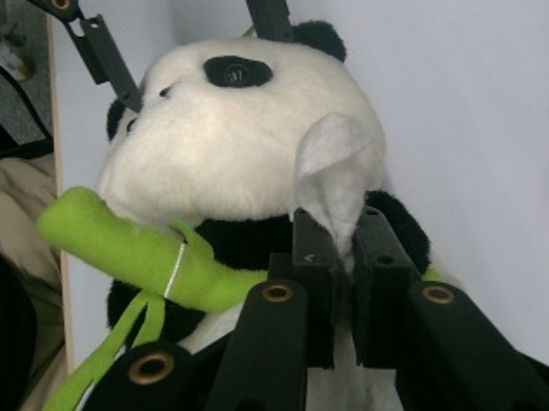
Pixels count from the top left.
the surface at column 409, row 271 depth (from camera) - 7 cm
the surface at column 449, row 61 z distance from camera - 27 cm
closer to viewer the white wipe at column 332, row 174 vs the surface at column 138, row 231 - the white wipe at column 332, row 174
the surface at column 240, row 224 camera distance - 13 cm
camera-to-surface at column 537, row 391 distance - 5 cm
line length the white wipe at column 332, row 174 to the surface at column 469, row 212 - 18 cm
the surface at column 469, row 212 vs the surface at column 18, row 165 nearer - the surface at column 469, row 212
